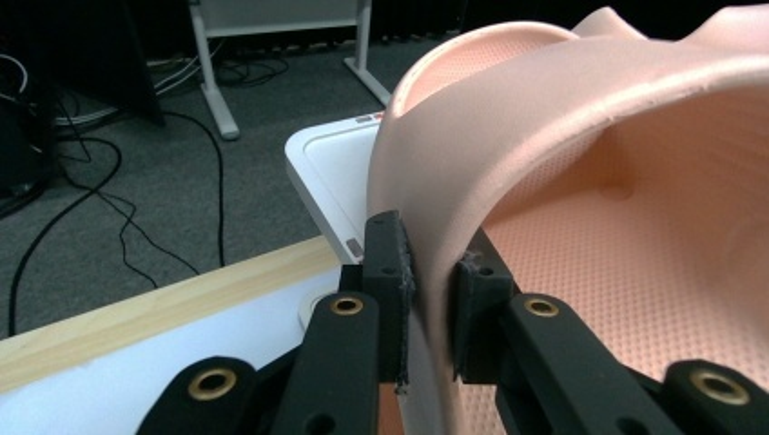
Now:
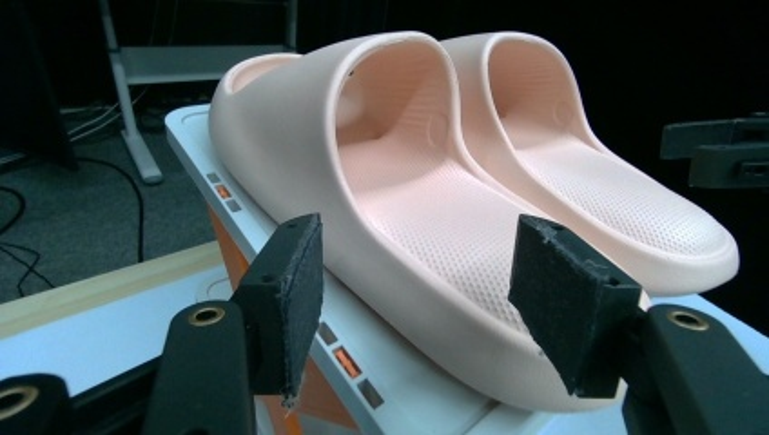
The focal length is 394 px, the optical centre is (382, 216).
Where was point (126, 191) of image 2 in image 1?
[206, 146]
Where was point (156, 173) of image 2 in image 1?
[234, 129]
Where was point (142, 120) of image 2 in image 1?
[219, 73]
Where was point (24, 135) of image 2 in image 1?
[118, 91]
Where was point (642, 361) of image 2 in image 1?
on the gripper
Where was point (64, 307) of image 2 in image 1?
[173, 310]
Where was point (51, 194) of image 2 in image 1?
[142, 148]
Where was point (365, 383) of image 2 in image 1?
out of view
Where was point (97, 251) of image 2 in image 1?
[183, 205]
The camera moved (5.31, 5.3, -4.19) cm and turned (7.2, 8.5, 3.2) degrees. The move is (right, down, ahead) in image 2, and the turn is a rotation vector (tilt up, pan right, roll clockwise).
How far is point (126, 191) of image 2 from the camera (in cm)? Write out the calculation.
Same point in image 1: (206, 146)
Lens distortion: small
With the camera's turn undone = (206, 146) rotated by (-7.2, -8.5, -3.2) degrees = (131, 205)
Disparity in y = 205 − 191 = 14 px
Pixels from centre = 205 − 216 = -11 px
Depth = (focal length × move down − pixels from centre × move ahead) / disparity = (394 × 5.3 − (-11) × (-4.19)) / 14 = (2088.2 − 46.09) / 14 = 2042.11 / 14 = 145.9 cm
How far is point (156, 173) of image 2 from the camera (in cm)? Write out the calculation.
Same point in image 1: (234, 129)
Lens distortion: small
With the camera's turn undone = (234, 129) rotated by (-7.2, -8.5, -3.2) degrees = (163, 186)
Disparity in y = 186 − 173 = 13 px
Pixels from centre = 186 − 216 = -30 px
Depth = (focal length × move down − pixels from centre × move ahead) / disparity = (394 × 5.3 − (-30) × (-4.19)) / 13 = (2088.2 − 125.7) / 13 = 1962.5 / 13 = 151.0 cm
